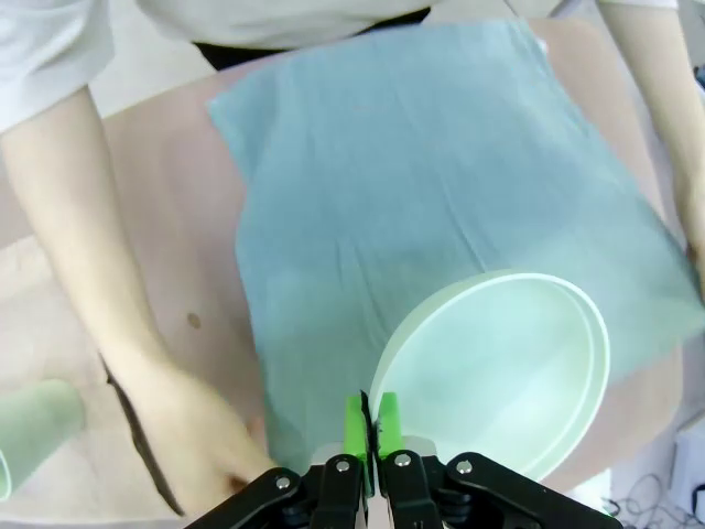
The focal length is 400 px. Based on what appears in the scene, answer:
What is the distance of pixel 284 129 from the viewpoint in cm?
37.7

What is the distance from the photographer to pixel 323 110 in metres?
0.384

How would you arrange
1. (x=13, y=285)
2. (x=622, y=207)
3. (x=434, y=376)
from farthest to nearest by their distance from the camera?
1. (x=622, y=207)
2. (x=13, y=285)
3. (x=434, y=376)

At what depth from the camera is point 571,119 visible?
0.432m

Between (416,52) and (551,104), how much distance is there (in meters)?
0.188

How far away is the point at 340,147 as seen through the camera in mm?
388

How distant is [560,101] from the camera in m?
0.435

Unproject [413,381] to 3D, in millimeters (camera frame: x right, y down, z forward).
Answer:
(28, 46, 162)

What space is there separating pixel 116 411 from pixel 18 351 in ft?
0.433

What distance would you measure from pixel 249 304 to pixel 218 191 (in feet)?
0.373

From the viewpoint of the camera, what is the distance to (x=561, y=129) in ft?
1.408

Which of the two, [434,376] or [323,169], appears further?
[323,169]

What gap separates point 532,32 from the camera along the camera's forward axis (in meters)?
0.426

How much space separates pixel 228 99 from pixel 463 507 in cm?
39.1

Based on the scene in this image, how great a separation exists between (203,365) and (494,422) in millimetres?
292

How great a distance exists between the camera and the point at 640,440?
426 mm

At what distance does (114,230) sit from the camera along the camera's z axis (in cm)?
23.4

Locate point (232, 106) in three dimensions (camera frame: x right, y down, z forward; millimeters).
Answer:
(-113, -167, 366)

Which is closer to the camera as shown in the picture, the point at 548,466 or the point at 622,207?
the point at 548,466

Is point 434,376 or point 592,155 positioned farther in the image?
point 592,155

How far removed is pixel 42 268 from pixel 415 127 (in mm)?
419

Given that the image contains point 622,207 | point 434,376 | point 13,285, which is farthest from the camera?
point 622,207

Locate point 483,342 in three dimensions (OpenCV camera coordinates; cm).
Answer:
(5.9, 3.0, 16.3)
